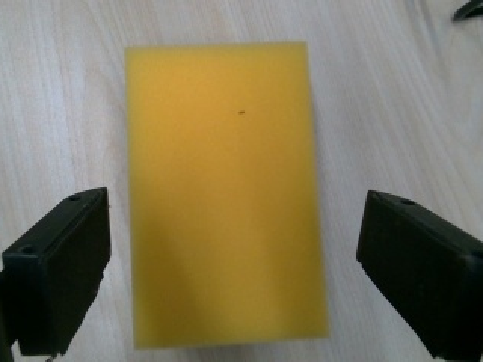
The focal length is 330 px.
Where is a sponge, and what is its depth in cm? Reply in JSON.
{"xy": [227, 252], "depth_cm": 11.7}
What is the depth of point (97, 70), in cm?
15.4
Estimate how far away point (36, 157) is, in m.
0.152
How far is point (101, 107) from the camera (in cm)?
15.3
